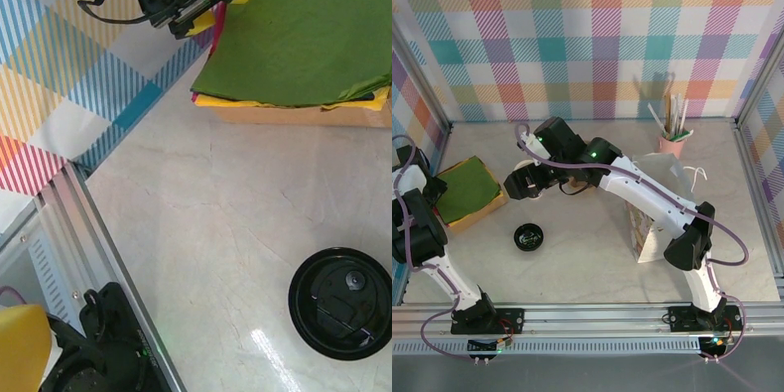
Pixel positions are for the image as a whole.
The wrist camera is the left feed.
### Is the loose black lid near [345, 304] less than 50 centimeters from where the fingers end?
Yes

